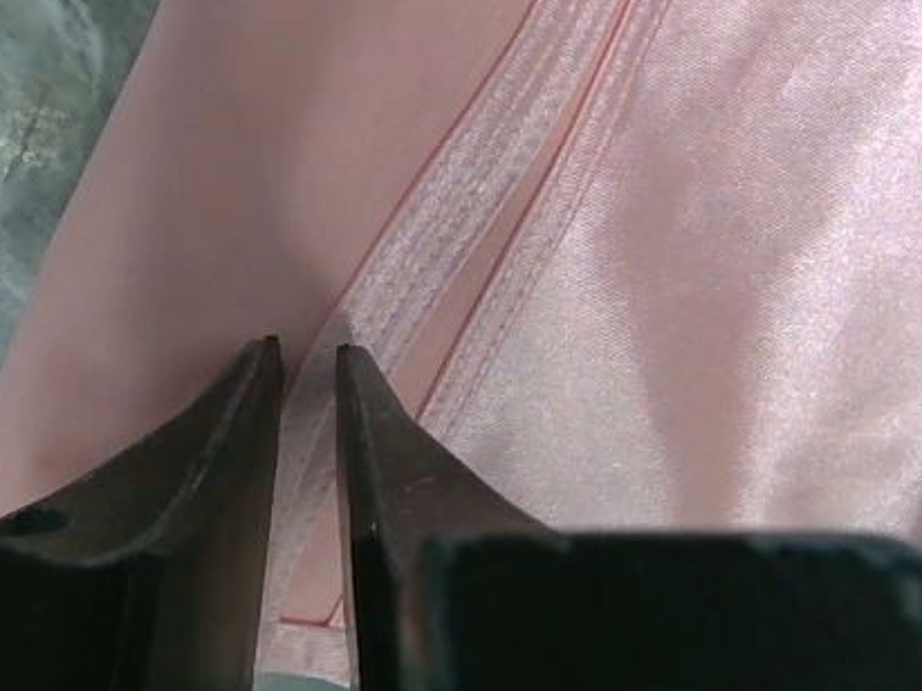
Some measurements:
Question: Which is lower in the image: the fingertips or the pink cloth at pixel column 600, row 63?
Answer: The fingertips

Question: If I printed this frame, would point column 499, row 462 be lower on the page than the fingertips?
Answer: Yes

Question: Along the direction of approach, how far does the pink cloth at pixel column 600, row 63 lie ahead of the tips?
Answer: 4 centimetres

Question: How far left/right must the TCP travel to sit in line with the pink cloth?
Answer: Right: 5 centimetres

